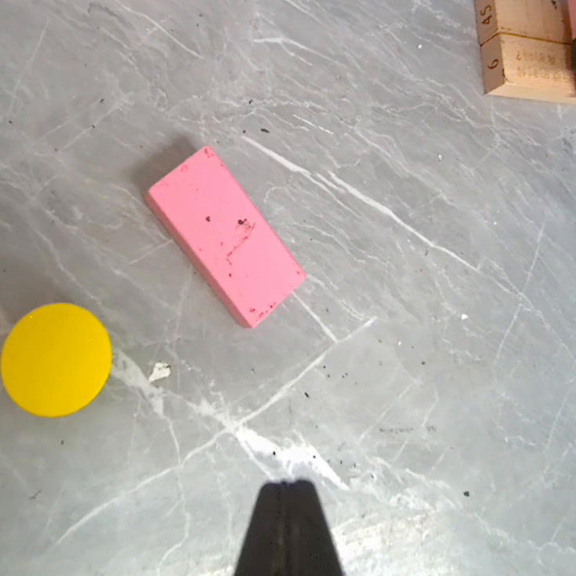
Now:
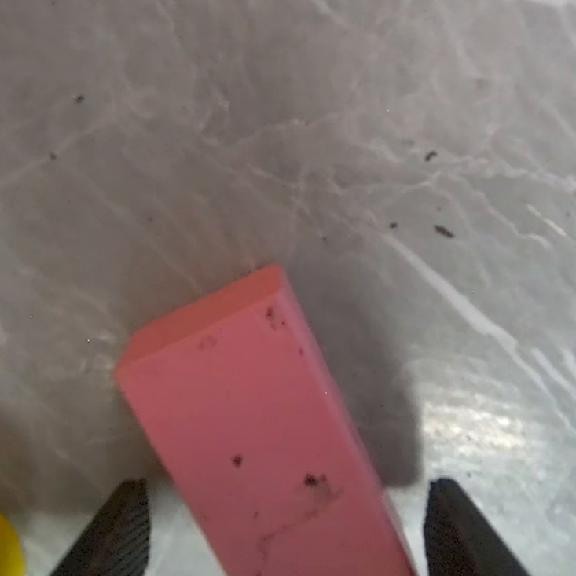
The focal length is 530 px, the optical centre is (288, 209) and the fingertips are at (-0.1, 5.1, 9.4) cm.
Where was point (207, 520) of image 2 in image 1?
[202, 251]
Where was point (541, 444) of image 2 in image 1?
[335, 217]
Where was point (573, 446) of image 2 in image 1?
[349, 215]
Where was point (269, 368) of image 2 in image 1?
[211, 175]
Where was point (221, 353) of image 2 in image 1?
[191, 172]
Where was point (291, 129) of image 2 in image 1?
[193, 99]
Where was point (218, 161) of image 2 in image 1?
[165, 117]
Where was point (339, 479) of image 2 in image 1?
[252, 219]
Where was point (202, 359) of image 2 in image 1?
[184, 175]
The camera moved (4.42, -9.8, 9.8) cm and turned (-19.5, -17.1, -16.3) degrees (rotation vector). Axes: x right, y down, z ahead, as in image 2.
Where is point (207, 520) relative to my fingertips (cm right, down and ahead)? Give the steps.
Match in image 1: (202, 251)
Lens distortion: small
Without the rotation = (202, 251) rotated by (19.5, 17.1, 16.3) degrees = (379, 65)
Shift in y = 65 - 520 = -455 px
Pixels from centre = 65 - 209 = -144 px
Depth = (focal length × move down - pixels from centre × move ahead) / shift = (530 × (-9.8) - (-144) × 9.8) / (-455) = (-5194 - (-1411.2)) / (-455) = -3782.8 / (-455) = 8.3 cm
Right of the camera ≈ -1.3 cm
Down from the camera ≈ 4.6 cm
Offset = (right, down, depth) - fingertips = (-1.3, 4.6, 8.3) - (-0.1, 5.1, 9.4) = (-1.2, -0.5, -1.1) cm
Is that point where the fingertips would close? yes
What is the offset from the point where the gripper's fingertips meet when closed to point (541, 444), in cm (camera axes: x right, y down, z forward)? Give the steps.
Match in image 1: (335, 217)
Lens distortion: small
Without the rotation = (335, 217) rotated by (19.5, 17.1, 16.3) degrees = (533, 65)
Shift in y = 65 - 444 = -379 px
Pixels from centre = 65 - 209 = -144 px
Depth = (focal length × move down - pixels from centre × move ahead) / shift = (530 × (-9.8) - (-144) × 9.8) / (-379) = (-5194 - (-1411.2)) / (-379) = -3782.8 / (-379) = 10.0 cm
Right of the camera ≈ 4.8 cm
Down from the camera ≈ 4.1 cm
Offset = (right, down, depth) - fingertips = (4.8, 4.1, 10.0) - (-0.1, 5.1, 9.4) = (4.9, -1.0, 0.6) cm
Is that point where the fingertips would close? maybe
